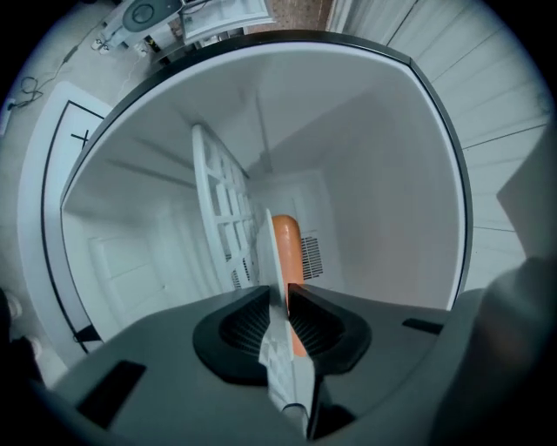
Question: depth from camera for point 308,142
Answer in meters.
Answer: Approx. 0.134 m.

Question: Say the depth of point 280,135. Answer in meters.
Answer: Approx. 0.113 m.

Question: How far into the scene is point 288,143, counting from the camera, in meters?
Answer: Approx. 0.130 m.

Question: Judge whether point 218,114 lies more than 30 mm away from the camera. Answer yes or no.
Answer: Yes.

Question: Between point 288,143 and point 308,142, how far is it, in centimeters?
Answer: Approx. 2.4 cm.

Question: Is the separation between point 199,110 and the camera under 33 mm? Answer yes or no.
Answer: No.

